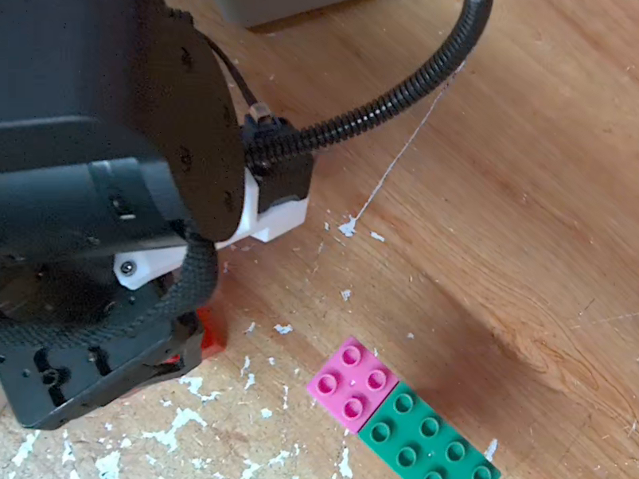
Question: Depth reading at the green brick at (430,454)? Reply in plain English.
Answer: That's 23.9 cm.

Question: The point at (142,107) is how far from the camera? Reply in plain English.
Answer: It's roughly 13.7 cm from the lens.

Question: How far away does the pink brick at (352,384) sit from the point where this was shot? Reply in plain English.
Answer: It's 25.4 cm away.

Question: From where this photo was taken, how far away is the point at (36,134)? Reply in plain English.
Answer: It's about 13.5 cm away.

